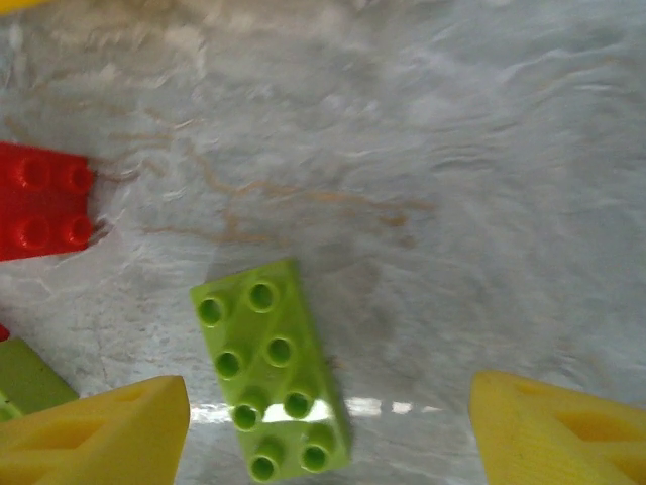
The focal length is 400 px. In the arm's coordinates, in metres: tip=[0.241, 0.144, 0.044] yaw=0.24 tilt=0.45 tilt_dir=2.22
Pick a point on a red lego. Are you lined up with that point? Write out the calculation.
Red lego: pixel (45, 184)
Going straight down, the gripper lands at: (346, 355)
Offset right in the picture: about -0.082 m
Offset up in the picture: about 0.053 m
Picture right, in the arm's axes = (cos(yaw), sin(yaw)) = (cos(0.24), sin(0.24)) = (0.971, 0.238)
Picture up, in the arm's axes = (-sin(yaw), cos(yaw)) = (-0.238, 0.971)
Move = offset right * picture right + offset up * picture up = -0.082 * (0.971, 0.238) + 0.053 * (-0.238, 0.971) = (-0.092, 0.032) m
Goal = tip + move = (0.241, 0.144) + (-0.092, 0.032) = (0.149, 0.176) m
Length of the move = sqrt((-0.092)^2 + 0.032^2) = 0.097 m
Lined up (within 0.02 m)? 0.097 >= 0.02, so no
